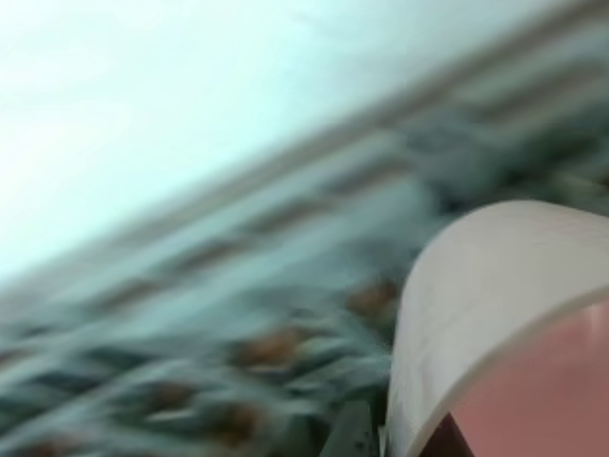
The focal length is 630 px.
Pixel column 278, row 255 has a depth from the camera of 11.6 in.
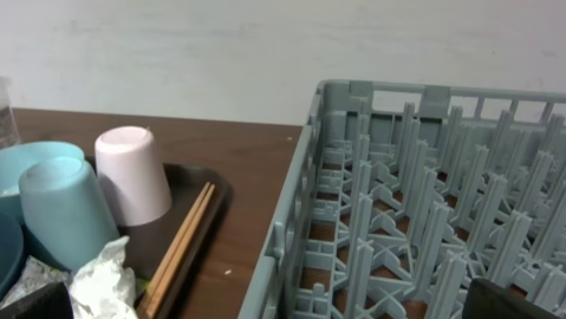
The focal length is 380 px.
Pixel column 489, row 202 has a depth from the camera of 13.0 in.
